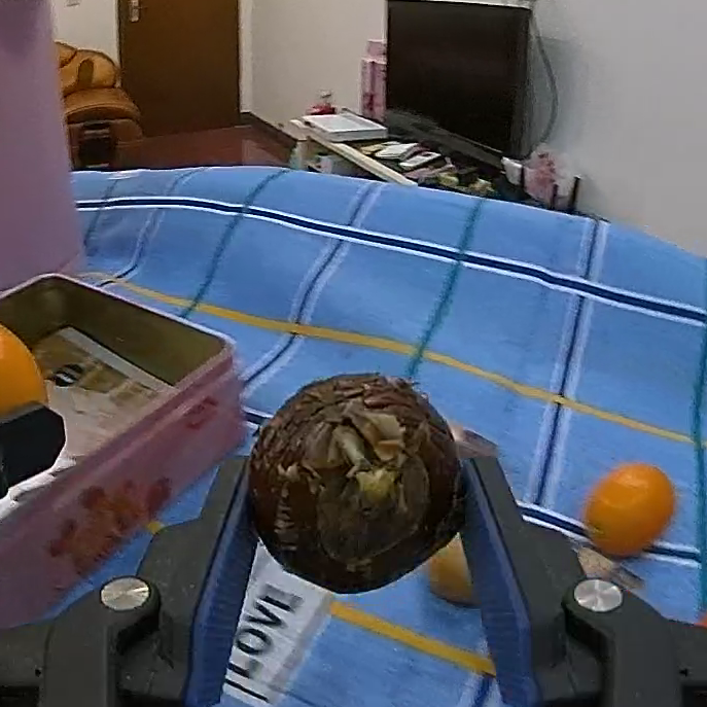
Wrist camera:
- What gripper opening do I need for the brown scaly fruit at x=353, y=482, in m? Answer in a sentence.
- A gripper closing on the brown scaly fruit at x=353, y=482 needs an opening of about 0.037 m.
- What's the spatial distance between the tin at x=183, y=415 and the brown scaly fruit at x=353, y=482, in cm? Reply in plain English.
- Straight-line distance, the tin at x=183, y=415 to the brown scaly fruit at x=353, y=482: 15.8 cm.
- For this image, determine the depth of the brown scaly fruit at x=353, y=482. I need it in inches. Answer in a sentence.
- The depth of the brown scaly fruit at x=353, y=482 is 3.9 in.
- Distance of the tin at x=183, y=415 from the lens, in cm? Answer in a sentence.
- The tin at x=183, y=415 sits 24.1 cm from the camera.
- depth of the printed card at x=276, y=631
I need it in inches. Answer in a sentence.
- Seen from the camera, the printed card at x=276, y=631 lies at a depth of 7.6 in.
